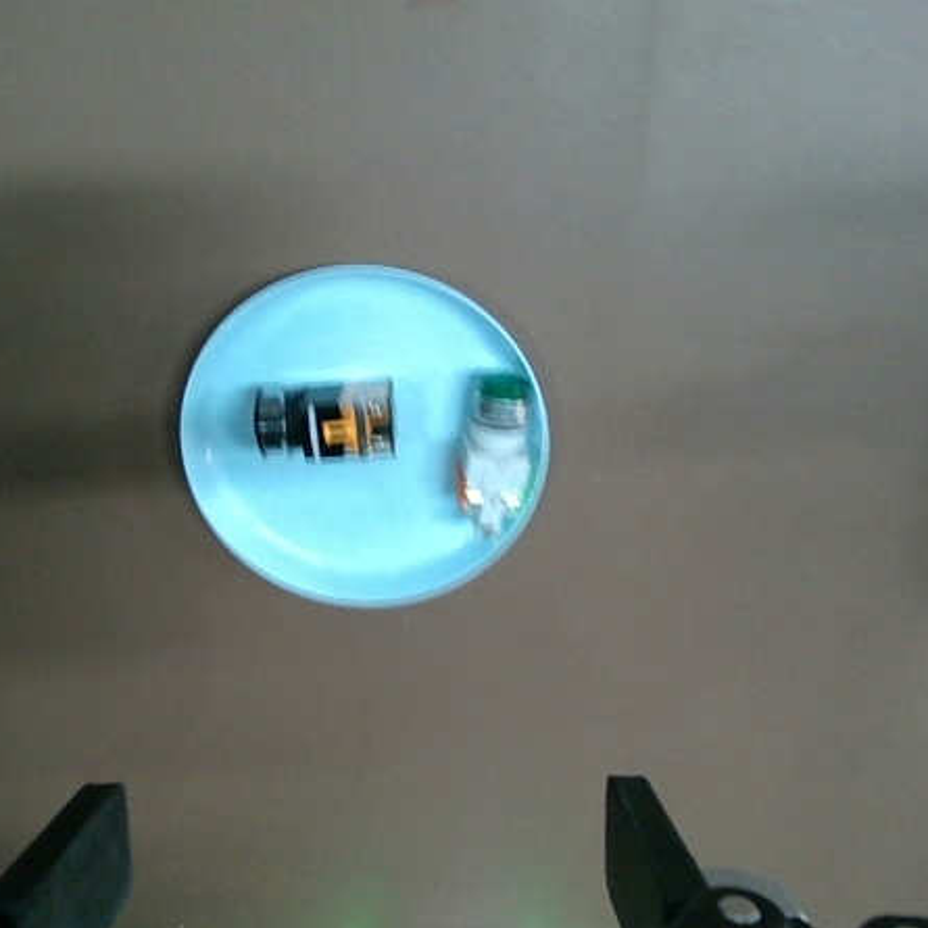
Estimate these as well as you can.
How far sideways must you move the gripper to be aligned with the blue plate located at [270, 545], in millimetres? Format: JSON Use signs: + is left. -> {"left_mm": 75}
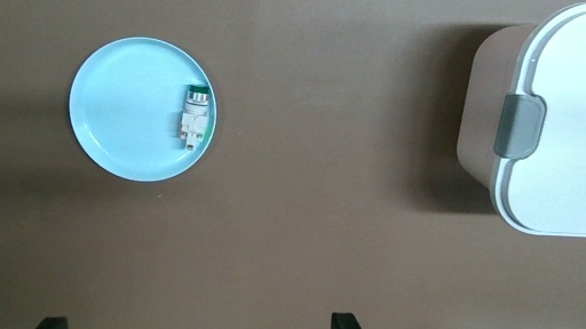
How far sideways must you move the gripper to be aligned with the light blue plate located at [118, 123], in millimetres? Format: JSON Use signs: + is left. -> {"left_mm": 136}
